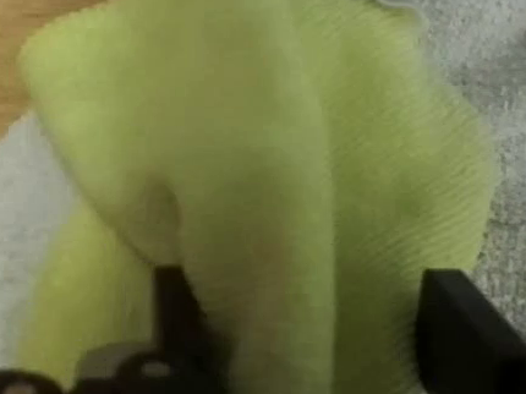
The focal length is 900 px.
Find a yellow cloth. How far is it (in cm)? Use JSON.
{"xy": [273, 147], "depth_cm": 15.9}
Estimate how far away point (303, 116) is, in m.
0.162
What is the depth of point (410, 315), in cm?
16.4
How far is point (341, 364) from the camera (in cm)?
16.0
